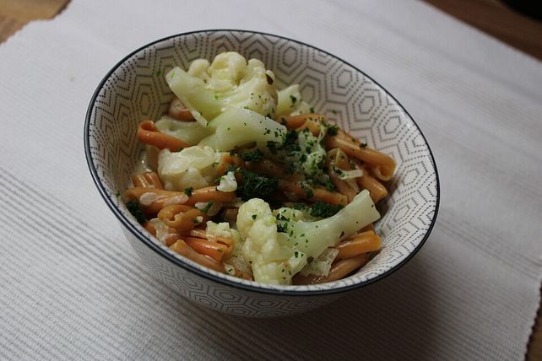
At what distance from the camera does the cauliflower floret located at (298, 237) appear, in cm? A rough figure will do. roughly 31 cm
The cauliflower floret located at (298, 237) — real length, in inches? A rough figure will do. roughly 2 in
